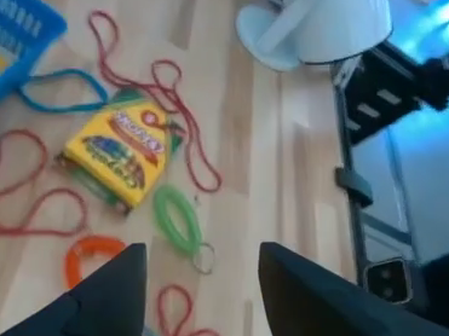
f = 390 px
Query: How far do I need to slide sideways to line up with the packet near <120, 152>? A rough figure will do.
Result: Left 5 cm
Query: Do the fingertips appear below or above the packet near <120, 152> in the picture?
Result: Below
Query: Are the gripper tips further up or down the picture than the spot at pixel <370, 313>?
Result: Up
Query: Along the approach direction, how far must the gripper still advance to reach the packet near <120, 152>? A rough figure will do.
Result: 21 cm
